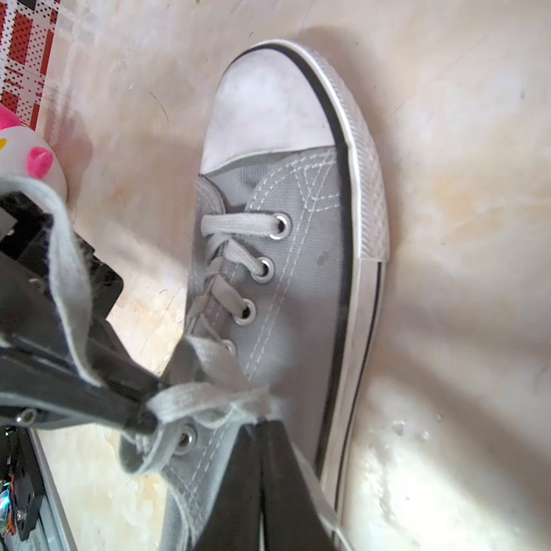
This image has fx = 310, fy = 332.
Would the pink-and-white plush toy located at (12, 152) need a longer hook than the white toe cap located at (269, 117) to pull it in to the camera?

Yes.

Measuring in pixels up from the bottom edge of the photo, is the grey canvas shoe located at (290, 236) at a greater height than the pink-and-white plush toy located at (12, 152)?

No.

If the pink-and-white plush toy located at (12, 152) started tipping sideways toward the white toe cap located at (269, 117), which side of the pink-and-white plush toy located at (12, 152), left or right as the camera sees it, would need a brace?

Right.

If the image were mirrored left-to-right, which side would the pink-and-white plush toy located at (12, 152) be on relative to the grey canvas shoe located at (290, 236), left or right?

Right.

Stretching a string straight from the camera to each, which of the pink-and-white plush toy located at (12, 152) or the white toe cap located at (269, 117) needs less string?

The white toe cap.

